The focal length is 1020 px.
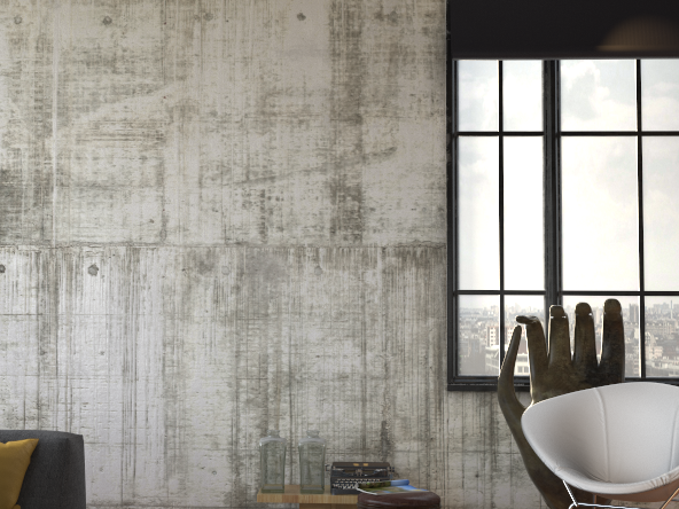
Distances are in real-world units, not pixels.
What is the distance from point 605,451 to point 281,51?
3.22 metres

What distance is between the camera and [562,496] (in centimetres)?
585

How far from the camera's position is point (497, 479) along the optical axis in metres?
6.40

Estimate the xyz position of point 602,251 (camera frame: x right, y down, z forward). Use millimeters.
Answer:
(1690, -16, 6652)

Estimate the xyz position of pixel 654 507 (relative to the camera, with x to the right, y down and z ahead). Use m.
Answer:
(1.95, 1.57, 6.39)

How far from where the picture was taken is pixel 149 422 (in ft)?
21.0

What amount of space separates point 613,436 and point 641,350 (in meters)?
1.44

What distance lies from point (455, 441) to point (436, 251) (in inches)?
47.6

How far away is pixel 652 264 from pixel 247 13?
3.08 m

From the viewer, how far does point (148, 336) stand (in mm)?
6465

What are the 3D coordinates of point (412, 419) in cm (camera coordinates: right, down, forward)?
(46, 104, 643)

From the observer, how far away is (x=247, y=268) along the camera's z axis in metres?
6.51

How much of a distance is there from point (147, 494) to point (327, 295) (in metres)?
1.71

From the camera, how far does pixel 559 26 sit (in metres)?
6.66

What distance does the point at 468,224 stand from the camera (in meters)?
6.66

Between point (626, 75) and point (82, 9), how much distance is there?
3.59 metres

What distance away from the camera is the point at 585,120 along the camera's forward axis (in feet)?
22.1

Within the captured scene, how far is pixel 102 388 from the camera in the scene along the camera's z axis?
253 inches
